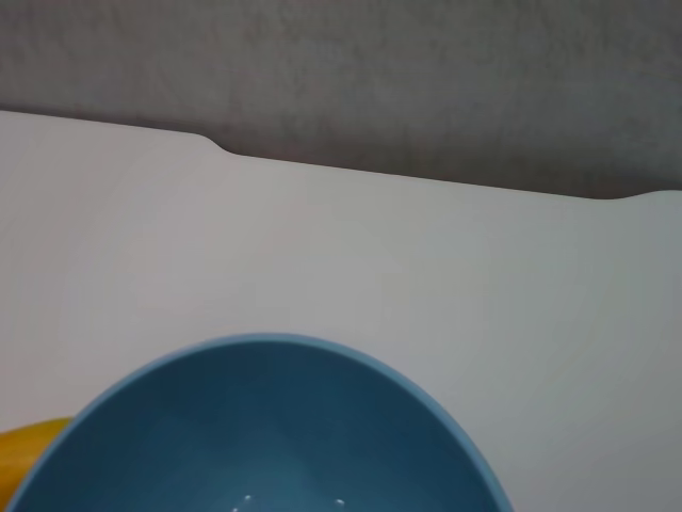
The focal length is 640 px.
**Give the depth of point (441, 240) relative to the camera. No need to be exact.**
47 cm

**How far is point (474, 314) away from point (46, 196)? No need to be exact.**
38 cm

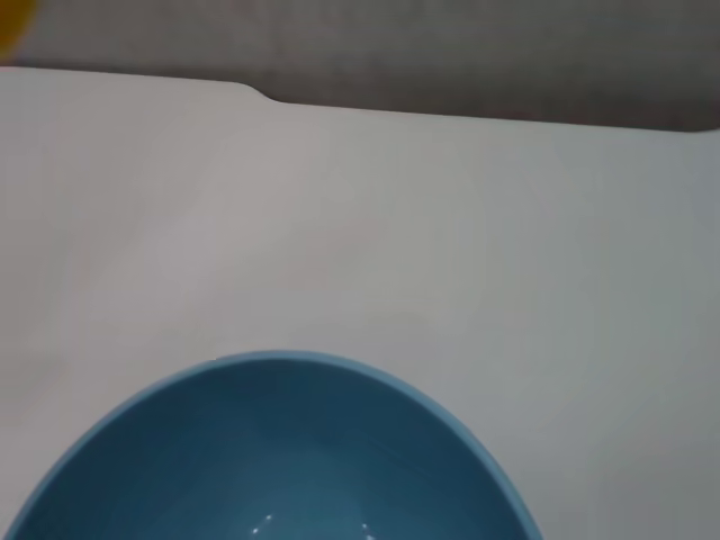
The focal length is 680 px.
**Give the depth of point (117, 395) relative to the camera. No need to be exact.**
37 cm

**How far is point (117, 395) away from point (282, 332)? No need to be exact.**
9 cm

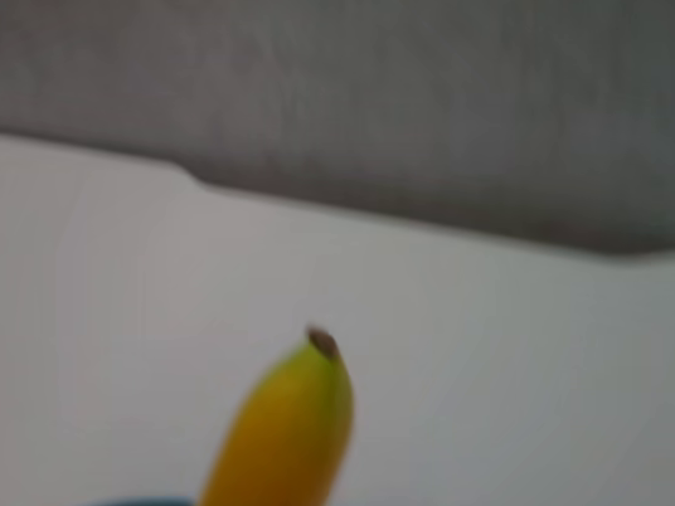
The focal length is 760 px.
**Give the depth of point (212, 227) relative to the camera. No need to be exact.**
58 cm

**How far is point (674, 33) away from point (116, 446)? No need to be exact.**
41 cm

